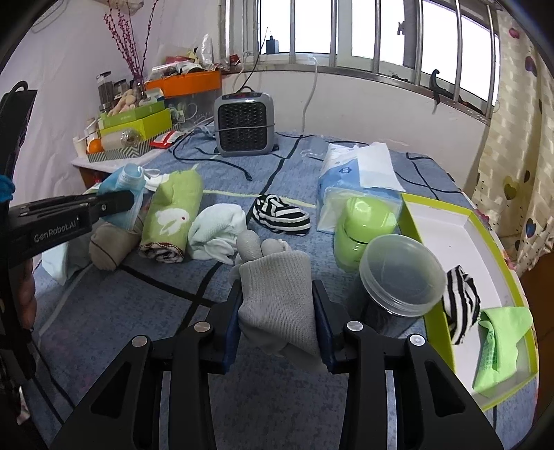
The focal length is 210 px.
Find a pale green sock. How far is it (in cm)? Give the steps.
Pixel: (218, 235)
Edges: (212, 259), (221, 203)
Apparent size = √((221 - 212)² + (259 - 203)²) = 57 px
Actual size ≈ 5.2 cm
Depth = focal length × actual size / apparent size = 210 × 5.2 / 57 = 19.2 cm
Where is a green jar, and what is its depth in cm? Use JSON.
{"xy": [367, 228], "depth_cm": 16.4}
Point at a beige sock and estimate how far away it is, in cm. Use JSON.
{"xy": [111, 246], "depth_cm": 17.6}
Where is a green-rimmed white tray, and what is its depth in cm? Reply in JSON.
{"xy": [450, 228], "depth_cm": 24.5}
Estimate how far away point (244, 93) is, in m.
0.343
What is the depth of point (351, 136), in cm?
62.2
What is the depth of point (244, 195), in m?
0.296
